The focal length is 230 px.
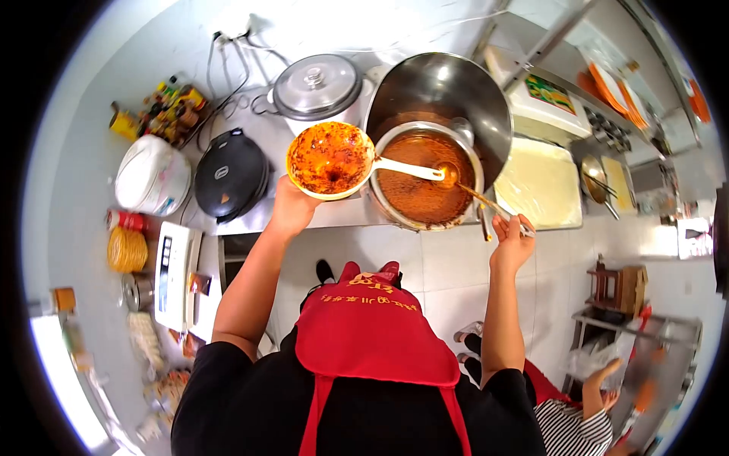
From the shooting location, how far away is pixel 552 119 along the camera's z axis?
0.536m

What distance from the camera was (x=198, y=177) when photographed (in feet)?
1.953

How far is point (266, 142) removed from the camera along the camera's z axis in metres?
0.748

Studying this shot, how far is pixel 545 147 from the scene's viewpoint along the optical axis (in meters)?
0.721

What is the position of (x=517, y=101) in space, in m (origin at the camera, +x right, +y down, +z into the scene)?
(0.431, -0.429, 0.529)

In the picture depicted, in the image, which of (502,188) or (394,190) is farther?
(502,188)

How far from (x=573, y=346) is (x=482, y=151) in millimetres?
2460

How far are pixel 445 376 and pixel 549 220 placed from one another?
79.5cm

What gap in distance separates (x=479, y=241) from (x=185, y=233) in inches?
70.27

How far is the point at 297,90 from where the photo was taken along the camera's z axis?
532 mm

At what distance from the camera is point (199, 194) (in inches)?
23.24

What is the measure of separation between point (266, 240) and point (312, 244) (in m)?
1.121

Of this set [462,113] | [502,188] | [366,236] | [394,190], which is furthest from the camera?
[366,236]

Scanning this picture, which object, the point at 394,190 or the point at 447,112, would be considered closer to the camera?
the point at 394,190

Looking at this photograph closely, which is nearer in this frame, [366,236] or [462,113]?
[462,113]

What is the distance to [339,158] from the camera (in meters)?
0.314

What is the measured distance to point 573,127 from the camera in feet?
1.780

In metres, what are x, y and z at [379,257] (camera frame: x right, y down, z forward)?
(0.011, 0.106, 1.449)

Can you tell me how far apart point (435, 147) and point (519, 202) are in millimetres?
389

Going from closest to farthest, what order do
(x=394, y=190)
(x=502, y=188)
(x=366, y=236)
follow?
(x=394, y=190) → (x=502, y=188) → (x=366, y=236)

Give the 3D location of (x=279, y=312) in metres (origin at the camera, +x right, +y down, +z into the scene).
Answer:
(-0.643, 0.475, 1.381)

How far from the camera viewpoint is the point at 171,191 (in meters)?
0.549

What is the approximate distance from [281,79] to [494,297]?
2.544ft
